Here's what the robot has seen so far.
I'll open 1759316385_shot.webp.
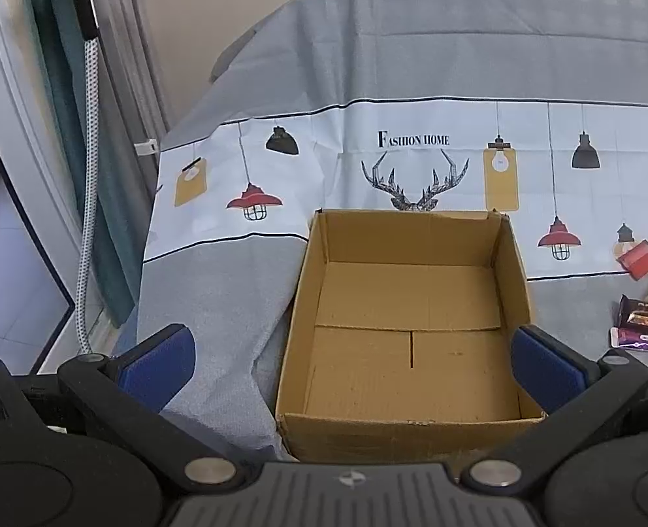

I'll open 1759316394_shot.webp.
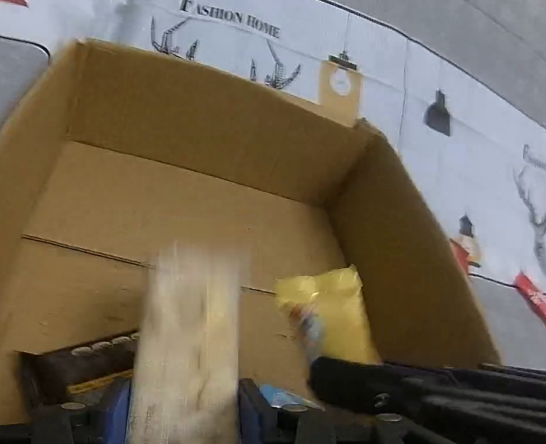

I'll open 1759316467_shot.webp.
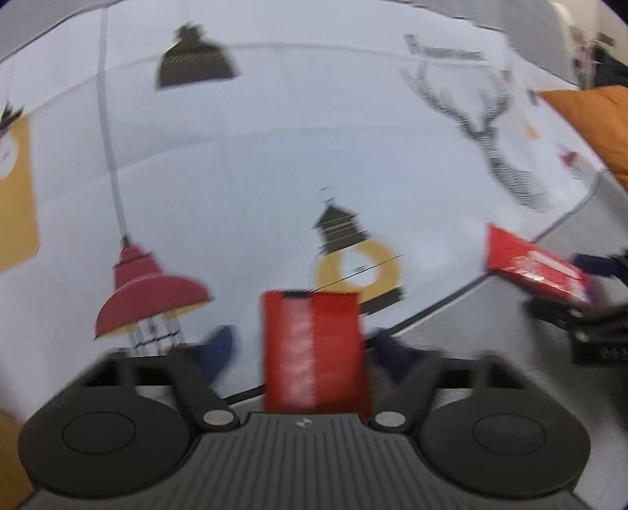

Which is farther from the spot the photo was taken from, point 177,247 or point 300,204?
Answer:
That would be point 300,204.
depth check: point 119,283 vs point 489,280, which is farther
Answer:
Farther: point 489,280
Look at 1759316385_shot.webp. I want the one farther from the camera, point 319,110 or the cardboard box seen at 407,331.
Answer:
The farther one is point 319,110.
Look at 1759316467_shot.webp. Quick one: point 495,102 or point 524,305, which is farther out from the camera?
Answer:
My answer is point 495,102.
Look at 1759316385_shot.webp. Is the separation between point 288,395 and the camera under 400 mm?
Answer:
No.
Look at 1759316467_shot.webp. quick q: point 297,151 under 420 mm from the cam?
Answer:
Yes.
